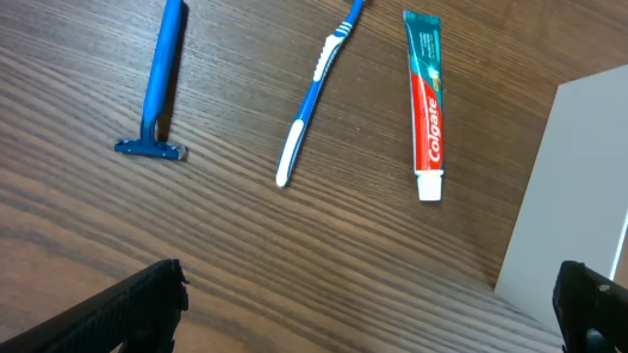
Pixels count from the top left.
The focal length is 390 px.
Q1. How wide does the teal-and-red toothpaste tube measure? Answer in centimeters. Roughly is fine.
A1. 2 centimeters

Q2. At what distance from the camera does the blue razor @ <147, 147> appear? Answer in centimeters. Roughly is fine.
A2. 26 centimeters

Q3. Is it the teal-and-red toothpaste tube or the box that's farther from the camera?
A3. The teal-and-red toothpaste tube

Q4. Give me the longest visible dimension of the teal-and-red toothpaste tube. Answer in centimeters. Roughly is fine.
A4. 14 centimeters

Q5. Length of the straight line joining the box @ <586, 223> and the teal-and-red toothpaste tube @ <422, 24>? Answer in centimeters. Roughly is fine.
A5. 18 centimeters

